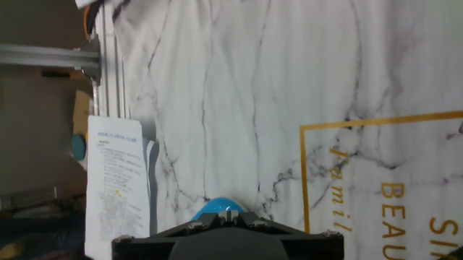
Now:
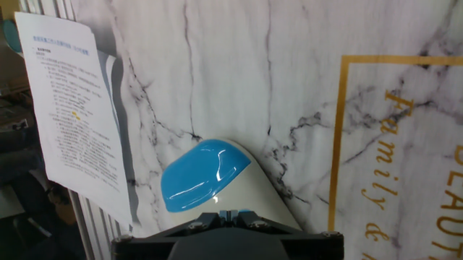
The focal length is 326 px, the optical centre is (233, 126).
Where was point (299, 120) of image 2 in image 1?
[278, 176]
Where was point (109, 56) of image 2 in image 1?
[150, 141]
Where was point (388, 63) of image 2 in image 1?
[327, 128]
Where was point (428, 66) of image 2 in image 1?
[351, 127]
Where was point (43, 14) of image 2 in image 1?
[108, 116]
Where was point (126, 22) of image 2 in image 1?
[164, 116]
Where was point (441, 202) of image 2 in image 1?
[382, 232]
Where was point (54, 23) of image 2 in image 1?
[115, 121]
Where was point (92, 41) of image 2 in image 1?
[140, 131]
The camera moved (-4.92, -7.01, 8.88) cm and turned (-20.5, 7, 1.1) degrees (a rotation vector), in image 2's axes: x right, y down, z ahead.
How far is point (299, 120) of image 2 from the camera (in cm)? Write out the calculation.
In image 1: (278, 176)
Lens distortion: small
With the camera's turn undone = (278, 176) rotated by (20.5, -7, -1.1) degrees = (238, 57)
Parallax in y = 57 − 120 = -63 px
Pixels from centre = 57 − 126 = -69 px
Depth = (focal length × move down − pixels from centre × move ahead) ÷ parallax = (326 × (-7.01) − (-69) × 8.88) ÷ (-63) = (-2285.26 − (-612.72)) ÷ (-63) = -1672.54 ÷ (-63) = 26.5 cm
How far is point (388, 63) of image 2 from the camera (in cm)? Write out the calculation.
In image 1: (327, 128)
Lens distortion: small
With the camera's turn undone = (327, 128) rotated by (20.5, -7, -1.1) degrees = (288, 6)
Parallax in x = 288 − 388 = -100 px
Pixels from centre = 288 − 233 = 55 px
Depth = (focal length × move right − pixels from centre × move ahead) ÷ parallax = (326 × (-4.92) − 55 × 8.88) ÷ (-100) = (-1603.92 − 488.4) ÷ (-100) = -2092.32 ÷ (-100) = 20.9 cm
